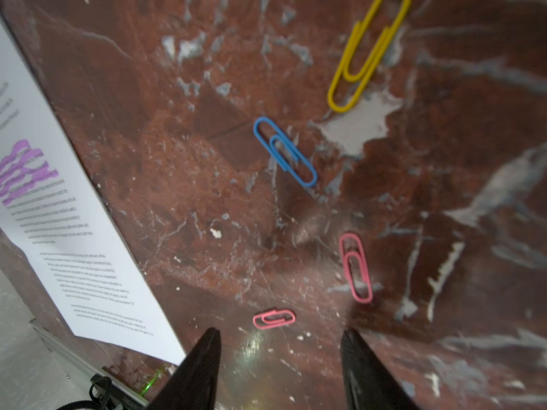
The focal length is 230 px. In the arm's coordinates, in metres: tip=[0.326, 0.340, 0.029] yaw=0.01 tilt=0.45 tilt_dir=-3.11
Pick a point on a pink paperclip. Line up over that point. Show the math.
Pink paperclip: pixel (349, 235)
Spot straight below the gripper: (297, 304)
Offset right in the image ≈ 0.018 m
Offset up in the image ≈ 0.043 m
Image right, in the arm's axes = (cos(yaw), sin(yaw)) = (cos(0.01), sin(0.01)) = (1.000, 0.010)
Image up, in the arm's axes = (-sin(yaw), cos(yaw)) = (-0.010, 1.000)
Move = offset right × image right + offset up × image up = 0.018 × (1.000, 0.010) + 0.043 × (-0.010, 1.000) = (0.018, 0.043) m
New position = tip + move = (0.326, 0.340) + (0.018, 0.043) = (0.344, 0.383) m
Distance to move = √(0.018² + 0.043²) = 0.047 m
Already lined up (within 0.02 m)? 0.047 ≥ 0.02, so no
